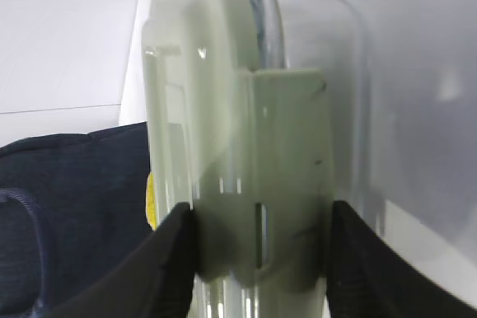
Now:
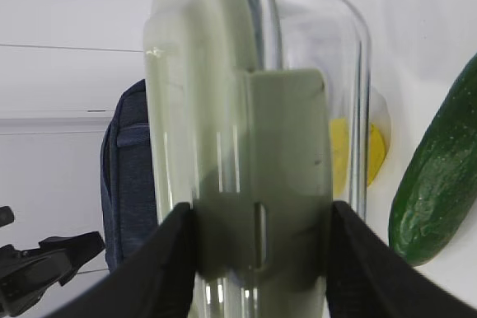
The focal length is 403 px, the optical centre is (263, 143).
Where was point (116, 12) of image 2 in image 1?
[20, 79]
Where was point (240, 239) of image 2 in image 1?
moved
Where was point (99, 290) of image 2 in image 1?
on the gripper
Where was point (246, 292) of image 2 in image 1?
moved
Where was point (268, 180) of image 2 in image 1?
moved
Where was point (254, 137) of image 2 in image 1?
moved
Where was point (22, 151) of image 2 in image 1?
out of view
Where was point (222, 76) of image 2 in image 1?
moved
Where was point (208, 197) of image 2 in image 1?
moved
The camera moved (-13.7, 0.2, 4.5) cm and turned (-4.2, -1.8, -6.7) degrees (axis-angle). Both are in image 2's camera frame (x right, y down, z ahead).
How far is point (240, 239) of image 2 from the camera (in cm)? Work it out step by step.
In image 1: it moved, so can't triangulate
Depth by eye ~ 9.8 cm
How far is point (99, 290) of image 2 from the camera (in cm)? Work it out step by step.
In image 1: it moves with the camera, so can't triangulate
Depth by eye ~ 7.5 cm
